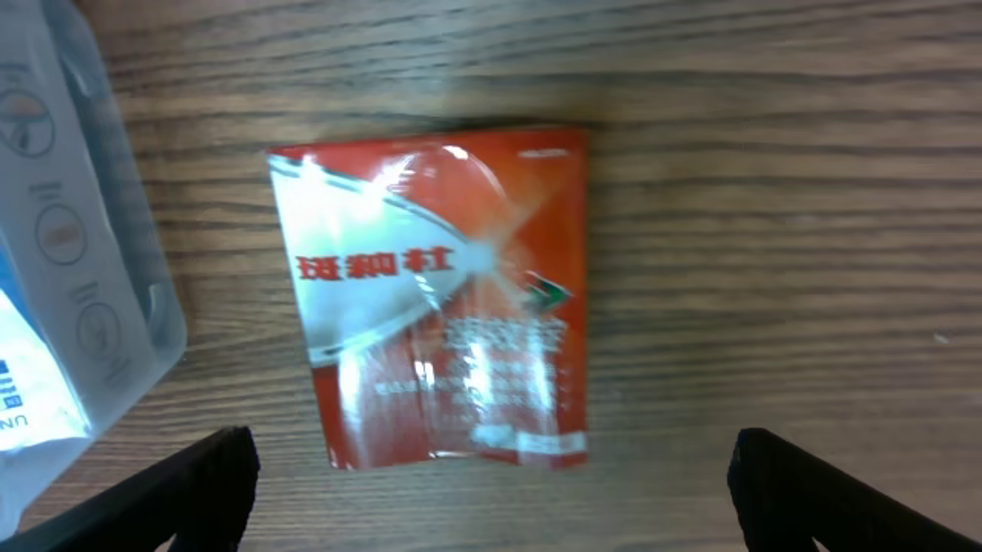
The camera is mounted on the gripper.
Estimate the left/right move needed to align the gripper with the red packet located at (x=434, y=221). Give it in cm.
Left: 1.1 centimeters
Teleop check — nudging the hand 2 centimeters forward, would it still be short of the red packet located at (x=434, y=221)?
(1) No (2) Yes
2
